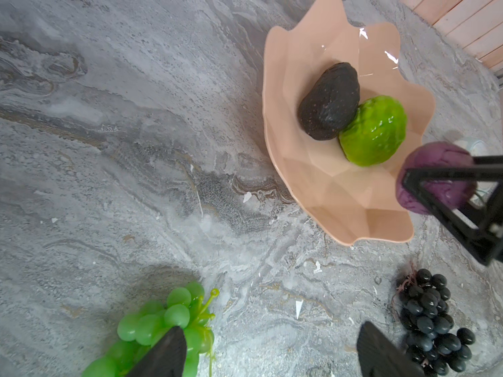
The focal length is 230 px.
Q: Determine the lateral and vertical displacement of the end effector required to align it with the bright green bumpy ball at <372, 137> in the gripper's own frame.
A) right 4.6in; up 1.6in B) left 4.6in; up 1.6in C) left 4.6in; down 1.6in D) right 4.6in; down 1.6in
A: A)
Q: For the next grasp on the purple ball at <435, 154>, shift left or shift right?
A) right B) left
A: A)
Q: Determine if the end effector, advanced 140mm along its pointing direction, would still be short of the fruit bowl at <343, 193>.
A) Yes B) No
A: A)
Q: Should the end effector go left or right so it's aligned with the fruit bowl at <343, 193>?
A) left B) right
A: B)
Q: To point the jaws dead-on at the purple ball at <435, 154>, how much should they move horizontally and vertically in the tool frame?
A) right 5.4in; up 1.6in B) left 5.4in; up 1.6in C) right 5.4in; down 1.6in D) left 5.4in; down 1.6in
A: A)
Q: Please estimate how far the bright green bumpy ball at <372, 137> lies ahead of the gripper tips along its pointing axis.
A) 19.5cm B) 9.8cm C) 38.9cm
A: A)
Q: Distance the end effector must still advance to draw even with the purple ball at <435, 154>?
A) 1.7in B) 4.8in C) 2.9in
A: B)
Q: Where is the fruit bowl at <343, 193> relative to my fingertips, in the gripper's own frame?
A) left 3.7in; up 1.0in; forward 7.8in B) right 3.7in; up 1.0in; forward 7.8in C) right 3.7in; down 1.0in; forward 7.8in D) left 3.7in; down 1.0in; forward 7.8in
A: C)
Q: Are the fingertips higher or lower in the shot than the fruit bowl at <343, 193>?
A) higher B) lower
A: B)
